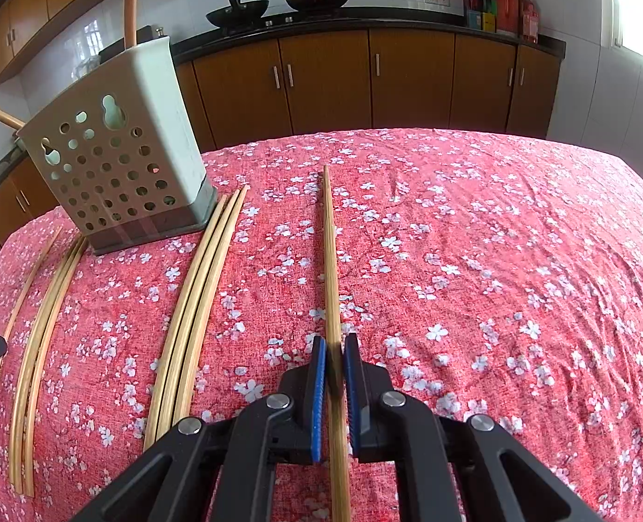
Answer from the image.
For this image, determine the depth of the spot at [255, 428].
The spot at [255, 428] appears at a camera distance of 6.3 cm.

Report the depth value at the utensil holder seen at [116, 157].
The estimated depth of the utensil holder seen at [116, 157] from the camera is 14.7 cm.

Tell me the distance from the camera to the table cloth seen at [521, 251].
From the viewpoint of this photo, the table cloth seen at [521, 251] is 15.7 cm away.

Check whether the spot at [247, 438] lies at a greater depth than the spot at [180, 280].
No.

what is distance of the spot at [518, 314] to the camera
The estimated depth of the spot at [518, 314] from the camera is 12.6 cm.

how far apart the utensil holder seen at [116, 157] and the table cloth seen at [521, 251]
Straight-line distance, the utensil holder seen at [116, 157] to the table cloth seen at [521, 251]: 27.8 cm.

How far away does the spot at [219, 397] sit from the point where this was shot?
Relative to the camera, the spot at [219, 397] sits at a depth of 11.7 cm.

Give the depth of the spot at [119, 154] relative to the camera.
The spot at [119, 154] is at a depth of 14.6 cm.

